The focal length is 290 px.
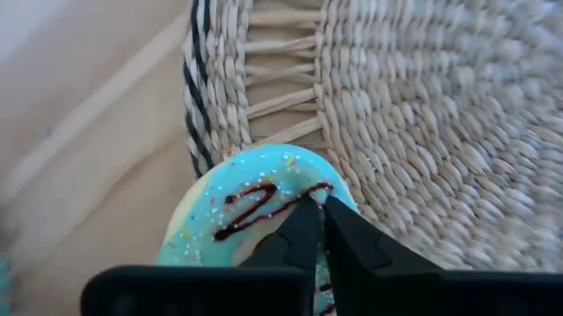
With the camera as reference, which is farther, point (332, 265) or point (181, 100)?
point (181, 100)

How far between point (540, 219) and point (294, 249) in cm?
16.6

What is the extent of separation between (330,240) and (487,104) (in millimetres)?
142

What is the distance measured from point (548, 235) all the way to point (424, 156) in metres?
0.081

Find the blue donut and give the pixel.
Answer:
(230, 211)

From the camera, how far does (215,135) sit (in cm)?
15.6

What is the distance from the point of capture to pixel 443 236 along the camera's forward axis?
0.154 meters

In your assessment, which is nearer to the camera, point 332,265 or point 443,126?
point 332,265

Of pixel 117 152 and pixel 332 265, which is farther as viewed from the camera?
pixel 117 152

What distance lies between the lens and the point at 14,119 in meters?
0.156

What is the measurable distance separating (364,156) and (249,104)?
0.070m

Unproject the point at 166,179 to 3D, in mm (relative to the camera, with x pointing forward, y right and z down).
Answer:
(156, -65, 11)

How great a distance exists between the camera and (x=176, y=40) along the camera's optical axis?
6.33 inches

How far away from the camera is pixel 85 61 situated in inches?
6.27

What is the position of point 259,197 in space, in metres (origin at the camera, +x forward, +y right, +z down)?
(0.109, -0.010, 0.014)

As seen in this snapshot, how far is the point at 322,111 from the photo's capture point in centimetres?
15.8

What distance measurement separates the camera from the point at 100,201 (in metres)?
0.154

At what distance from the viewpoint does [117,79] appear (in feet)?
0.521
